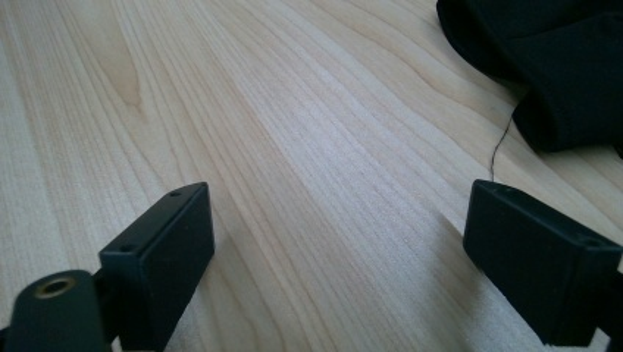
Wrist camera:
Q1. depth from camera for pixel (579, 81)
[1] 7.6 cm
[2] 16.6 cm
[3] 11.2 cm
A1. 3

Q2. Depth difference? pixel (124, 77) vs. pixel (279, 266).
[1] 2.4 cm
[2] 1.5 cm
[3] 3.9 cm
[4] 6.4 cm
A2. 3

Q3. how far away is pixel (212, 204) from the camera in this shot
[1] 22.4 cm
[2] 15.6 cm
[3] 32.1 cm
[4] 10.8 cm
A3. 4

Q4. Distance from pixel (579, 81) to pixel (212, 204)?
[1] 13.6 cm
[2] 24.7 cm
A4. 1

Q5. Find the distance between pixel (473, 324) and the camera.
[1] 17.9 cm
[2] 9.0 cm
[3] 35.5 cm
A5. 2

